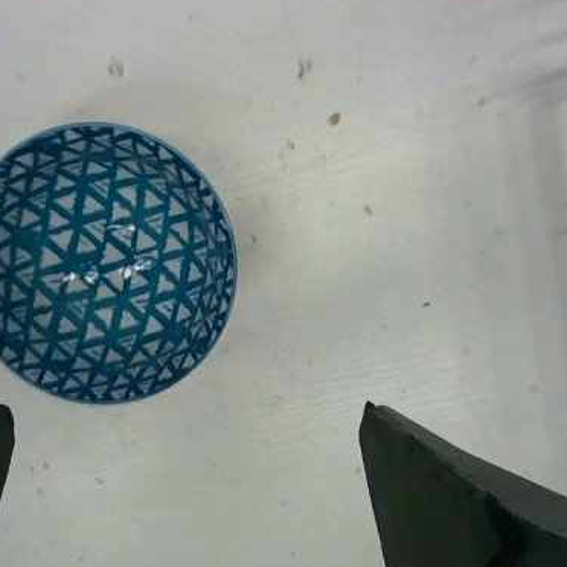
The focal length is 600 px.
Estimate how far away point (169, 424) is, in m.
0.322
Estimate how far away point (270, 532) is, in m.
0.333
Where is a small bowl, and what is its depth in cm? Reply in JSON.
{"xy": [101, 261], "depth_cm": 29.4}
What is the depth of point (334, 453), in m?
0.323
